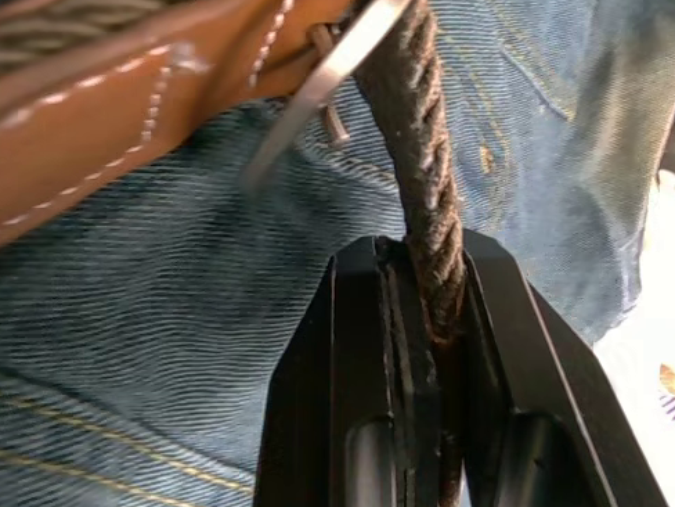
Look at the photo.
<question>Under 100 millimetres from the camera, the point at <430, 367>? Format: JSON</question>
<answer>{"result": true}</answer>
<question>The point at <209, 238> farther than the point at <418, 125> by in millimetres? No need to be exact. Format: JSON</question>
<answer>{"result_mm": 26}</answer>
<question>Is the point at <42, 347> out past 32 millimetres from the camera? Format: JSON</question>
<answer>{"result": true}</answer>
